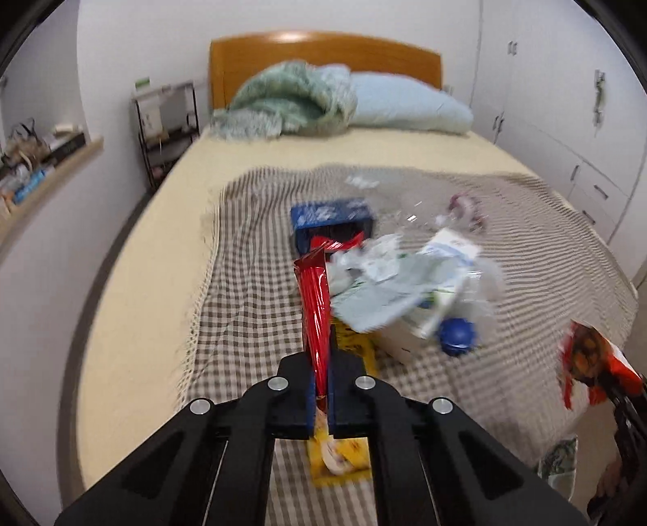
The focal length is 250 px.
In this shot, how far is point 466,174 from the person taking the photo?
29.45 inches

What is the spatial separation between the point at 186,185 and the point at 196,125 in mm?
1164

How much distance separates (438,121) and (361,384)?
1459 mm

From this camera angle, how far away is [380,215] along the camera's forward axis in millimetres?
496

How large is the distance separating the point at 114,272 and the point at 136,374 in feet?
0.794

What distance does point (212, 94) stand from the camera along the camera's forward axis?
130.0 cm

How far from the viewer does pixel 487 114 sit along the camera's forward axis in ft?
5.132

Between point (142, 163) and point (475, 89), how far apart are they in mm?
2831

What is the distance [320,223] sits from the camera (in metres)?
0.361

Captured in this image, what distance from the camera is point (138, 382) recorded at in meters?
0.228

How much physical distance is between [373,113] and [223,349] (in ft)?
3.867

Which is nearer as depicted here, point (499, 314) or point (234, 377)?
point (234, 377)

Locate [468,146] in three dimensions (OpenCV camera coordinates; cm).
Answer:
(77.1, -62.8, 107.0)

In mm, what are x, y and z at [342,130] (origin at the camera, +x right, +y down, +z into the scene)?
(81, -570, 975)

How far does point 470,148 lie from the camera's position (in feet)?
3.412

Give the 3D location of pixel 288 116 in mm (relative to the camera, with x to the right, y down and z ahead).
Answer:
(-133, -567, 844)

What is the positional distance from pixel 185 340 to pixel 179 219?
314mm

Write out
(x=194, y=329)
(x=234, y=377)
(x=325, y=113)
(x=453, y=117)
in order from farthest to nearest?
(x=453, y=117) → (x=325, y=113) → (x=194, y=329) → (x=234, y=377)

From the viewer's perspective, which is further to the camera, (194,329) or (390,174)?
(390,174)

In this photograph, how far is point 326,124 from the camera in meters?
0.888

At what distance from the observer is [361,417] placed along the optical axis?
0.211 ft

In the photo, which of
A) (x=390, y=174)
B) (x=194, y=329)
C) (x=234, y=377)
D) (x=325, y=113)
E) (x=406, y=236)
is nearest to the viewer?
(x=234, y=377)
